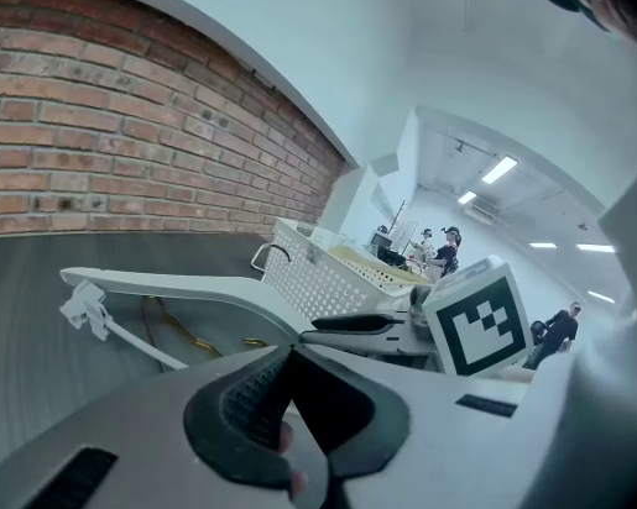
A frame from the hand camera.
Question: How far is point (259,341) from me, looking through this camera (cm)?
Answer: The camera is 34.8 cm from point (259,341).

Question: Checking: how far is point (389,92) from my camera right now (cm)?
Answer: It's roughly 118.7 cm from the lens.

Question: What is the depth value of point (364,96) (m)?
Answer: 0.964 m.

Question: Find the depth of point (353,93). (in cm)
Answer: 86.2 cm.

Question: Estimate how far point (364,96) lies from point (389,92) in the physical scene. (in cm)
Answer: 46.9 cm

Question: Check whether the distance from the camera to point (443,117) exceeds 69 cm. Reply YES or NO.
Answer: YES

